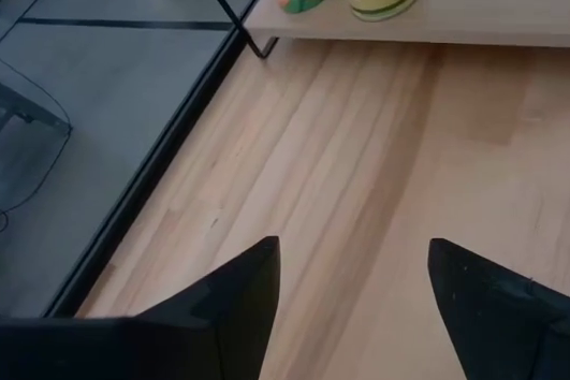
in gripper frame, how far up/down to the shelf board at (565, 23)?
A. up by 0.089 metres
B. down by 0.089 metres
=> A
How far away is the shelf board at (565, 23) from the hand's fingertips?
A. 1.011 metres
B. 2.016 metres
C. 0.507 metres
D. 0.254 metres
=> D
